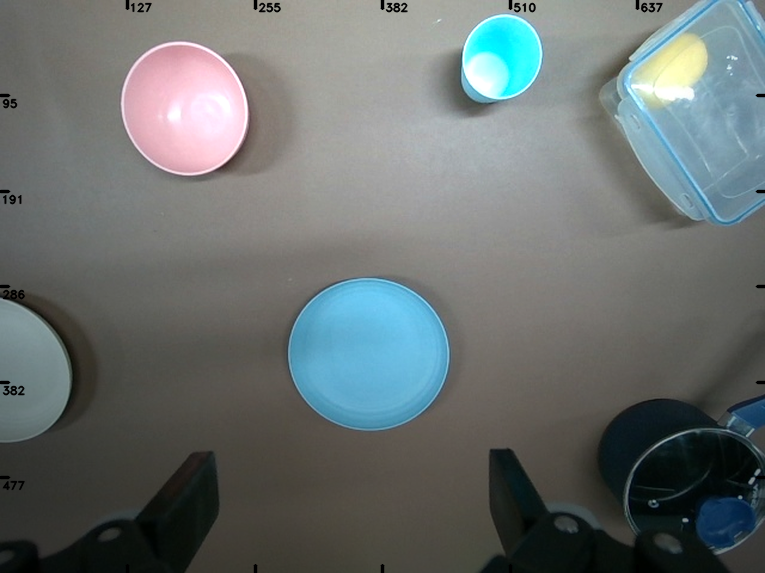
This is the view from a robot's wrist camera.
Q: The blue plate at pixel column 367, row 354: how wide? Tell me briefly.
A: Around 20 cm, I'd say.
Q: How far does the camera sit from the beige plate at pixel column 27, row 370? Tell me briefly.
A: About 59 cm from the camera.
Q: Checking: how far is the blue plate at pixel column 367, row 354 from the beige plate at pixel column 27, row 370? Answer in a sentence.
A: The distance is about 44 cm.
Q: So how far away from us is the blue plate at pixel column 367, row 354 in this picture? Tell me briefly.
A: Roughly 59 cm.
